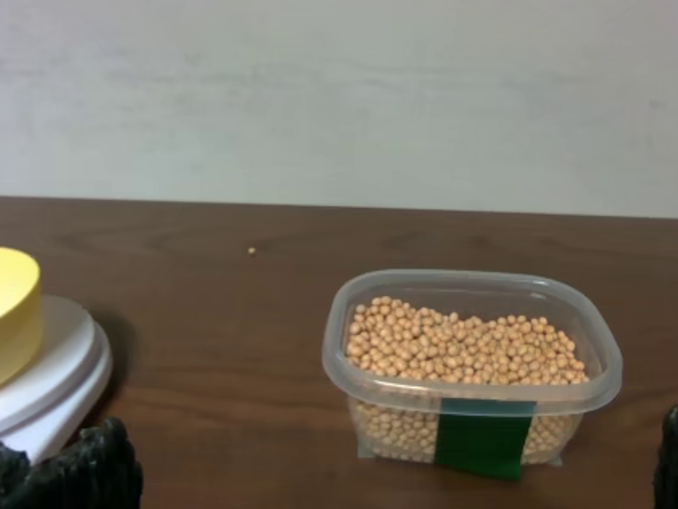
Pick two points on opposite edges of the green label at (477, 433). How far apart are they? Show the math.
Real span ≈ 4.6 cm
Endpoints: (439, 426), (524, 442)
Span in pixels = √((524 - 439)² + (442 - 426)²) = 86 px
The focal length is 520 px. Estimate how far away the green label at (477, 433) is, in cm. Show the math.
Distance from the camera = focal length · real span / span in pixels = 520 · 4.6 / 86 = 27.8 cm
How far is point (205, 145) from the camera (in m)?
0.586
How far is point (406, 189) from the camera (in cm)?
61.3
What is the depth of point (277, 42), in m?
0.533
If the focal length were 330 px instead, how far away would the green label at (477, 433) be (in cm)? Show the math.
Distance from the camera = focal length · real span / span in pixels = 330 · 4.6 / 86 = 17.7 cm
